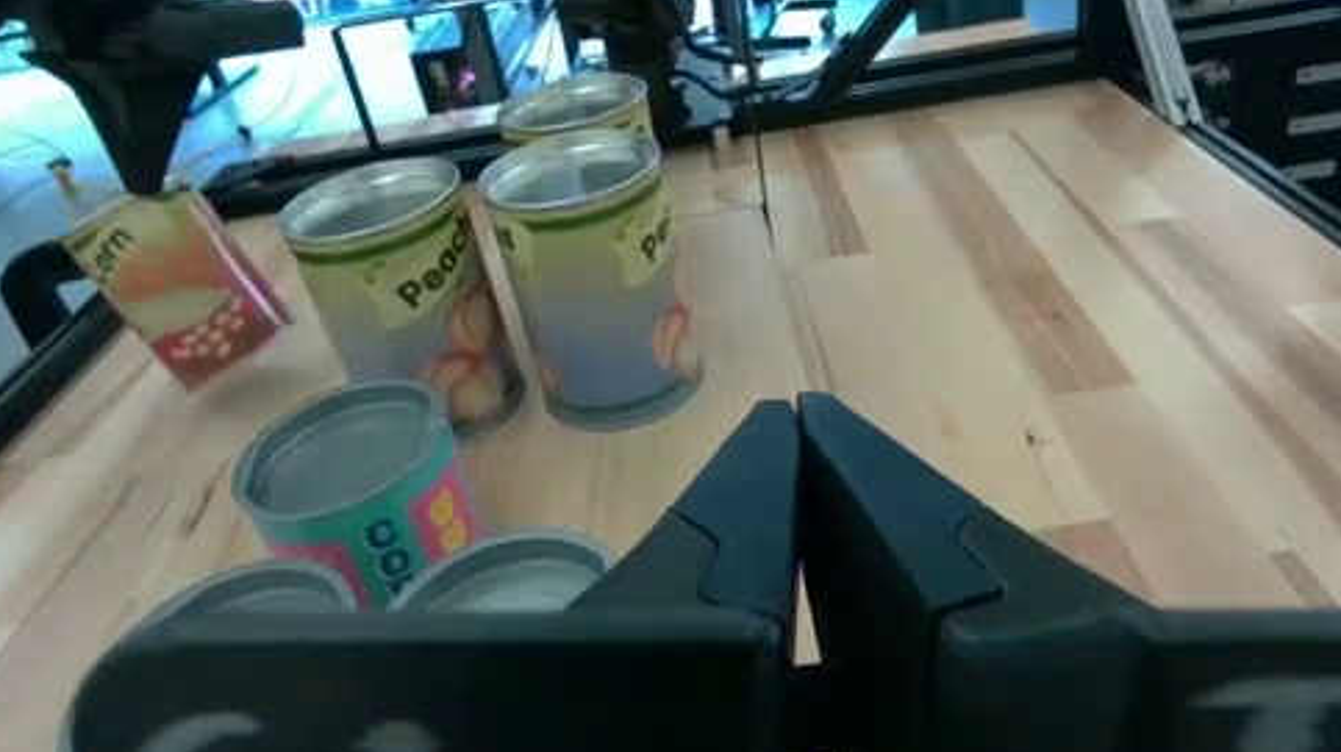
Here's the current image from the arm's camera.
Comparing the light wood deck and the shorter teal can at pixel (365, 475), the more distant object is the light wood deck.
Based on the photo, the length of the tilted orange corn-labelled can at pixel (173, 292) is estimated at 102 millimeters.
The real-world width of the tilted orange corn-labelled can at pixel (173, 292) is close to 67 millimeters.
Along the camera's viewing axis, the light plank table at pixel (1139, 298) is 451 millimeters out.
